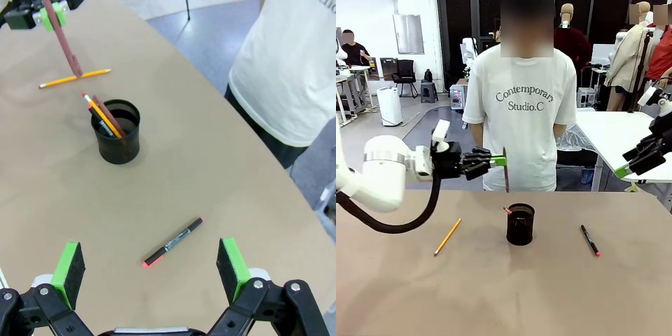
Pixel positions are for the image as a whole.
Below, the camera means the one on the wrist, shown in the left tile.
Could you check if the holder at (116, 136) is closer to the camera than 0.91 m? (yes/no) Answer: Yes.
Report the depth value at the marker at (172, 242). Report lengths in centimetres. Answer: Around 42.6 cm.
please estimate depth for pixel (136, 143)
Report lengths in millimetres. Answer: Around 463 mm.
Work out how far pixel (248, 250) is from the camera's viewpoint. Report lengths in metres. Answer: Around 0.444 m.
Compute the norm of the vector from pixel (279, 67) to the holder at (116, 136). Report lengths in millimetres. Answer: Around 434 mm.
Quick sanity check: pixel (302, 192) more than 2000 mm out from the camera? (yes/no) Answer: No.
